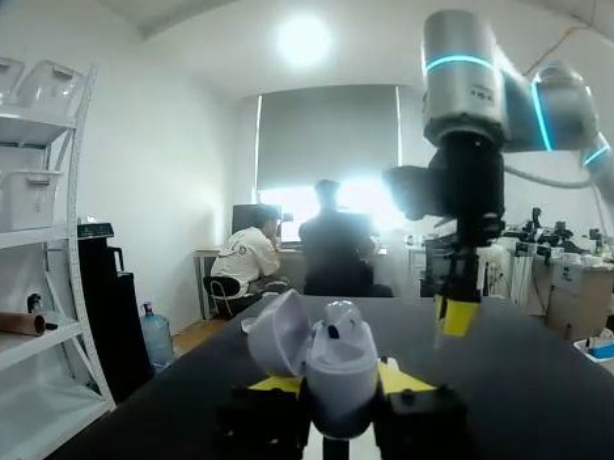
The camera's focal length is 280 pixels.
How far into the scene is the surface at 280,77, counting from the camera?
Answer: approximately 2.62 metres
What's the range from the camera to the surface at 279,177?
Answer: approximately 2.98 metres
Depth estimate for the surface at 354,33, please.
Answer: approximately 1.84 metres
